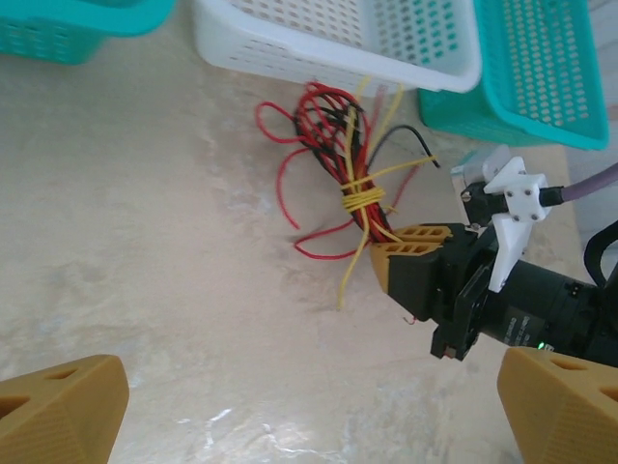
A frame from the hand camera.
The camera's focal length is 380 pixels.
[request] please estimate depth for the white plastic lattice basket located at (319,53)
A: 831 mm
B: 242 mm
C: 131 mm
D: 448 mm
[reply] B: 242 mm
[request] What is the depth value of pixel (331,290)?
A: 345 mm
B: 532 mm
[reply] A: 345 mm
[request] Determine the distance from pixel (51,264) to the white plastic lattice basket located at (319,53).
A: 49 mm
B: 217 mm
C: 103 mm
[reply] B: 217 mm
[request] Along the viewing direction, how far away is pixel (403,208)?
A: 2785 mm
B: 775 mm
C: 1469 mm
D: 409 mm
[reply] D: 409 mm
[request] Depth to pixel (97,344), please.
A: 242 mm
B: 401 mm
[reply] A: 242 mm
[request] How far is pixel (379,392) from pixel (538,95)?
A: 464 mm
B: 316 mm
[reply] A: 464 mm
